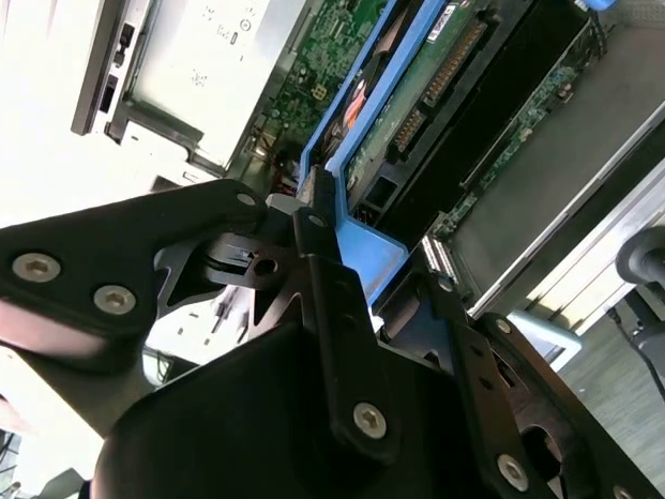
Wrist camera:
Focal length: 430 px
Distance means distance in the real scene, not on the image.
### Straight-line distance, point (336, 71) to point (490, 445)? A rough figure will do.
39 cm

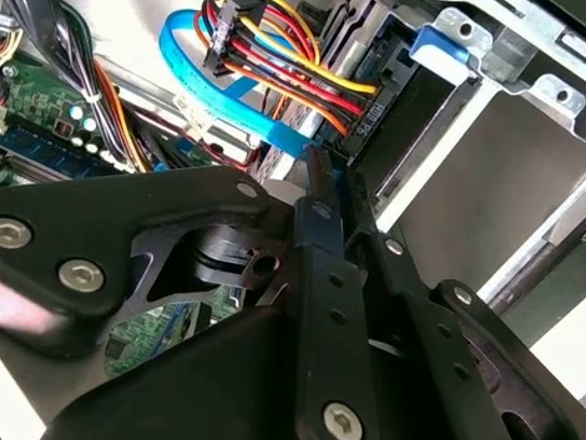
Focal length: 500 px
### Straight-line distance, point (299, 210) to point (399, 182)? A rough figure will do.
6 cm

